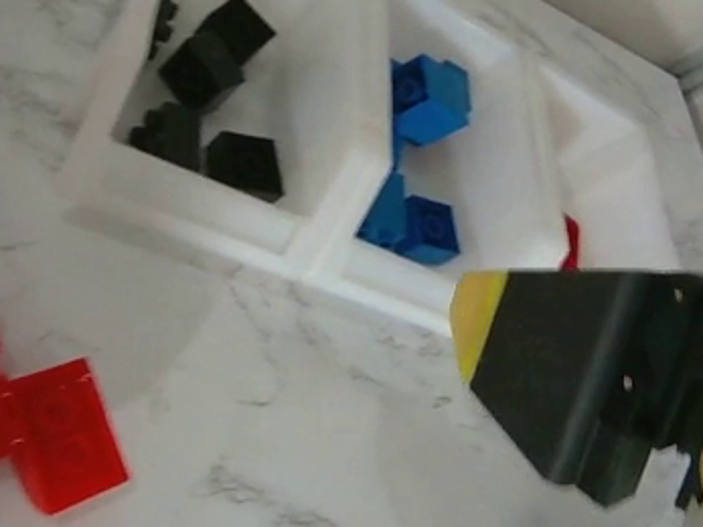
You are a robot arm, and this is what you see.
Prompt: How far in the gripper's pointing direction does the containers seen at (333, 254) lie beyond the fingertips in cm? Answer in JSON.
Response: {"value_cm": 23.5}

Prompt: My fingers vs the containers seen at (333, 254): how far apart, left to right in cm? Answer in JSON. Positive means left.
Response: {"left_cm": -1.1}

